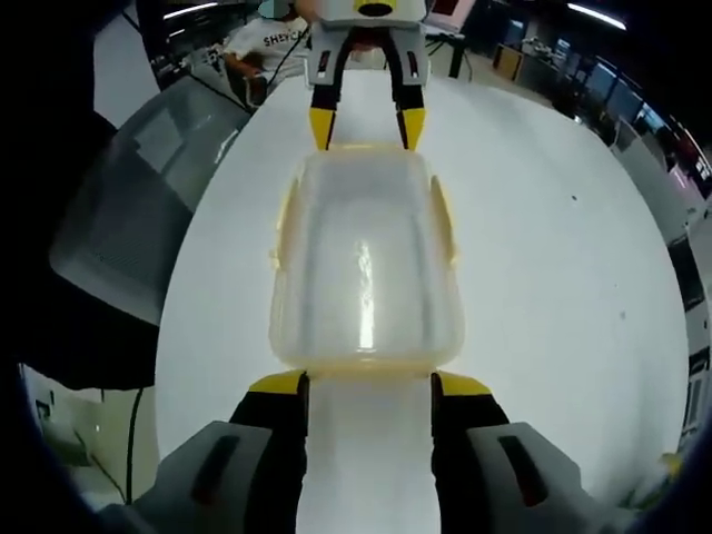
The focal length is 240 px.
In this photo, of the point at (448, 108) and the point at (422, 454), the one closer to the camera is the point at (422, 454).
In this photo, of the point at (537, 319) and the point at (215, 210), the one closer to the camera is the point at (537, 319).
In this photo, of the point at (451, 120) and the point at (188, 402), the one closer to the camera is the point at (188, 402).
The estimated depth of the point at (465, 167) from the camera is 28.0 centimeters.
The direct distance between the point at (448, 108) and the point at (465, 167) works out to 20.3 centimeters.
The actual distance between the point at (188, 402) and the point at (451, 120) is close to 55.1 centimeters.
